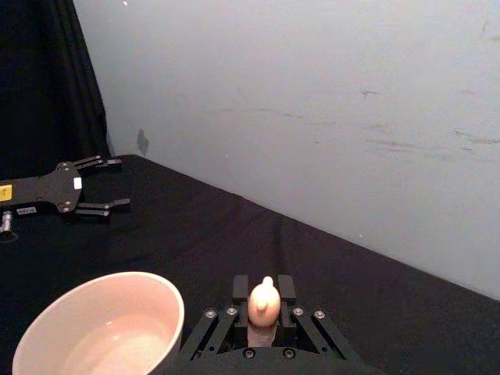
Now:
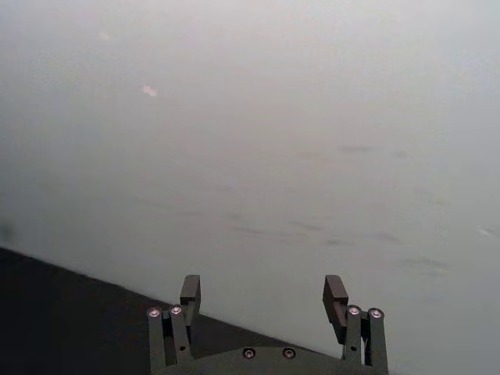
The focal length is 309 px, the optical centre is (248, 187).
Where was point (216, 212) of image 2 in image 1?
[350, 121]
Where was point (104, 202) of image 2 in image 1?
[226, 112]
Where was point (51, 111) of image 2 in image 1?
[176, 16]
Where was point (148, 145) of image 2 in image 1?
[275, 45]
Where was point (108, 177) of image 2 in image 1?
[230, 85]
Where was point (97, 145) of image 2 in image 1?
[220, 50]
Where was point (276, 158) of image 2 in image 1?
[443, 48]
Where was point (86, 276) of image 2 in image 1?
[207, 185]
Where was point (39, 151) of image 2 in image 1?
[165, 62]
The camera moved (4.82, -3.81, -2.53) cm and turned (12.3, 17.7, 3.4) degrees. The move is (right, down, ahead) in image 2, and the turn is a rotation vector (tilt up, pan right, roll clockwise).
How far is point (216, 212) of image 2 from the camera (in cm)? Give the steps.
Match in image 1: (350, 121)
Lens distortion: small
With the camera's turn undone = (350, 121) rotated by (-12.3, -17.7, -3.4) degrees = (248, 188)
Shift in x = 248 − 216 = 32 px
Pixels from centre = 248 − 248 = 0 px
Depth = (focal length × move right − pixels from centre × move ahead) / shift = (309 × 4.82 − 0 × (-2.53)) / 32 = (1489.38 − 0) / 32 = 1489.38 / 32 = 46.5 cm
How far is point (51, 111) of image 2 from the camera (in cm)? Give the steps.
Match in image 1: (176, 16)
Lens distortion: small
With the camera's turn undone = (176, 16) rotated by (-12.3, -17.7, -3.4) degrees = (67, 86)
Shift in y = 86 − 111 = -25 px
Pixels from centre = 86 − 187 = -101 px
Depth = (focal length × move down − pixels from centre × move ahead) / shift = (309 × (-3.81) − (-101) × (-2.53)) / (-25) = (-1177.29 − 255.53) / (-25) = -1432.82 / (-25) = 57.3 cm
